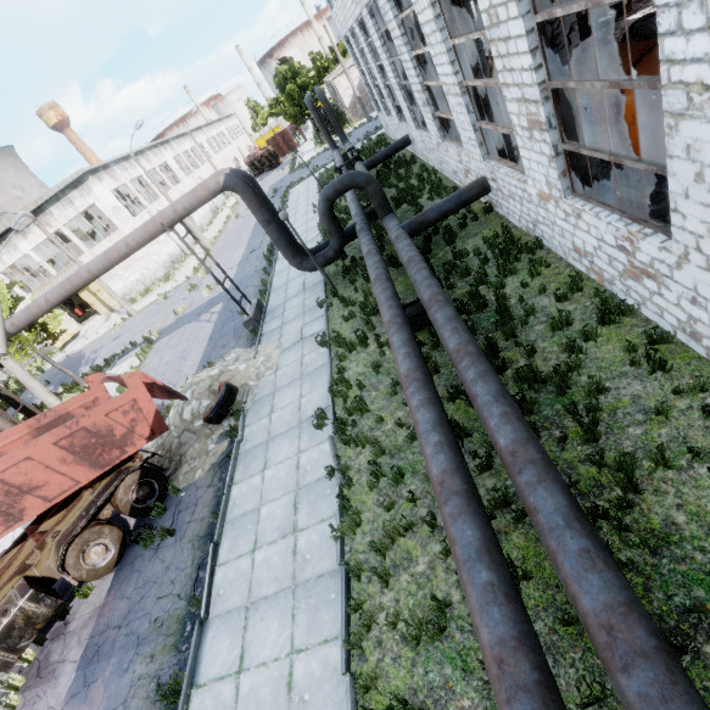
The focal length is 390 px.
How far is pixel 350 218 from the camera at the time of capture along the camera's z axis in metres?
20.1

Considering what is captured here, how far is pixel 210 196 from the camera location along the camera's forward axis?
1322 cm

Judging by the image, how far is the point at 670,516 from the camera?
4.79 m

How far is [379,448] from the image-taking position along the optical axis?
8079mm

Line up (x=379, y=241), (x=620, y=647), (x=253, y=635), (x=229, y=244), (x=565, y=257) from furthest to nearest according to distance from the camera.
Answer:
(x=229, y=244)
(x=379, y=241)
(x=565, y=257)
(x=253, y=635)
(x=620, y=647)

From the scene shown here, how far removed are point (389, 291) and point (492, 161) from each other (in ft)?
16.8

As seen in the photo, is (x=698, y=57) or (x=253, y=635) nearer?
(x=698, y=57)

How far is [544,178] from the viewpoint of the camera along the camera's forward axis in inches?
321

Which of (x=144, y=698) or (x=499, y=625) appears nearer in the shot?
(x=499, y=625)

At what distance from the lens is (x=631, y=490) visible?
16.9 ft

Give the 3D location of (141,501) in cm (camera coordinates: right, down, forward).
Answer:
(-567, 389, 1042)

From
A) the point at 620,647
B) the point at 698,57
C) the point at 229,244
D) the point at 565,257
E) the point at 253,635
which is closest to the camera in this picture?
the point at 620,647

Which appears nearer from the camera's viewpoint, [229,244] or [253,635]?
[253,635]

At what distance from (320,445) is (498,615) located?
569 cm

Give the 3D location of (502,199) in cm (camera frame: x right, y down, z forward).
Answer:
(439, -463, 1156)

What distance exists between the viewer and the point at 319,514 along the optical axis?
7.67m

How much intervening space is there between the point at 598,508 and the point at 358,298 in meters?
9.77

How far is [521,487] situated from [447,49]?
1070 cm

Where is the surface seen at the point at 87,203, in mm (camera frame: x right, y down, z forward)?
(-22366, -12605, 32887)

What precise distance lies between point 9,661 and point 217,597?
15.4 feet

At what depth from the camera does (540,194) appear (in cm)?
880

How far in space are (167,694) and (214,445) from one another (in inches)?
233

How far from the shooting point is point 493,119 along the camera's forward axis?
453 inches
